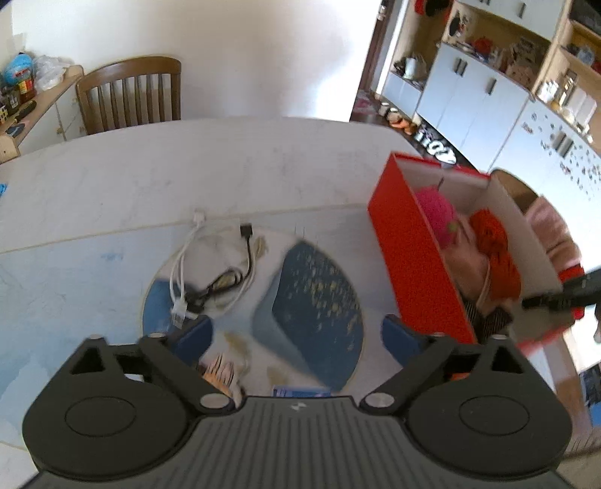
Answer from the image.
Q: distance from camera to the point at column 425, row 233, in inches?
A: 10.0 in
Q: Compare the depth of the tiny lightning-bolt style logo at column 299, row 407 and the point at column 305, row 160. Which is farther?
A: The point at column 305, row 160
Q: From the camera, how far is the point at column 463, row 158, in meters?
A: 1.936 m
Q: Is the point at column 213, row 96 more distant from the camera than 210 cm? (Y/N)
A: N
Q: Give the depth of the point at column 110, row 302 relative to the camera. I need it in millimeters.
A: 260 mm
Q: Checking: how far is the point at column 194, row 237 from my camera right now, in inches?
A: 13.2 in
